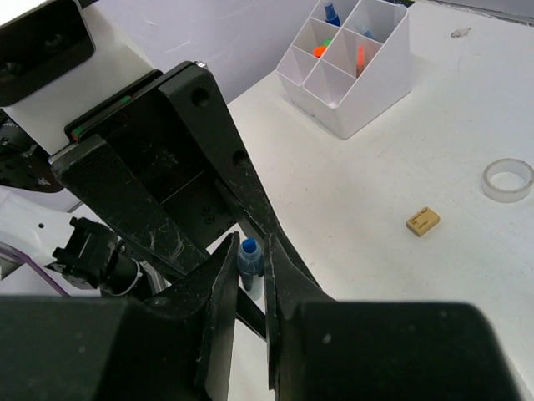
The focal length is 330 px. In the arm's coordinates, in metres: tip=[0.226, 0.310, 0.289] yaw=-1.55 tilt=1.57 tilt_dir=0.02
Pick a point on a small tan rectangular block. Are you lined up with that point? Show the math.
Small tan rectangular block: at (425, 219)
Spot straight below the gripper: (362, 370)
Offset right in the picture ≈ 0.105 m
Offset up in the picture ≈ 0.154 m
Picture right, in the arm's axes = (cos(yaw), sin(yaw)) = (cos(-1.55), sin(-1.55)) = (0.021, -1.000)
Picture up, in the arm's axes = (-sin(yaw), cos(yaw)) = (1.000, 0.021)
Move = offset right * picture right + offset up * picture up = 0.105 * (0.021, -1.000) + 0.154 * (1.000, 0.021) = (0.156, -0.102) m
Goal = tip + move = (0.226, 0.310) + (0.156, -0.102) = (0.382, 0.208) m
Length of the move = sqrt(0.156^2 + (-0.102)^2) = 0.186 m
Lined up (within 0.02 m)? 0.186 >= 0.02, so no
